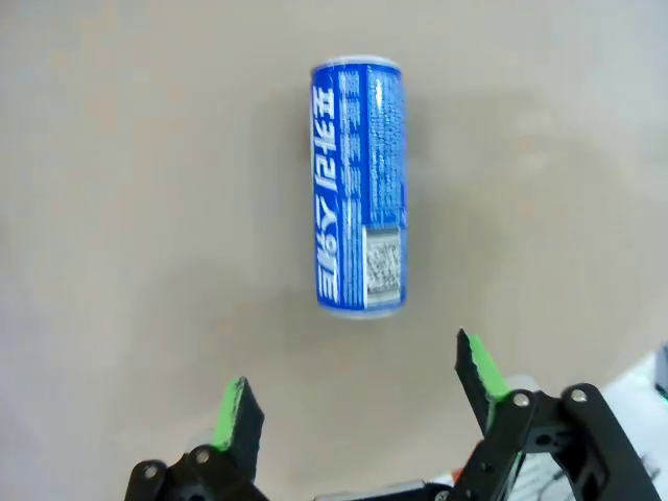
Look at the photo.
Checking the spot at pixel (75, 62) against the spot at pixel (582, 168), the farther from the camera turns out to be the spot at pixel (582, 168).
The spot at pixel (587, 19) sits 0.215m from the camera.
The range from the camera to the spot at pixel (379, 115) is 0.176m.
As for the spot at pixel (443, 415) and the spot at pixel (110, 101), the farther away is the spot at pixel (443, 415).
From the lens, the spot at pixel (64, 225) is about 0.220m away.
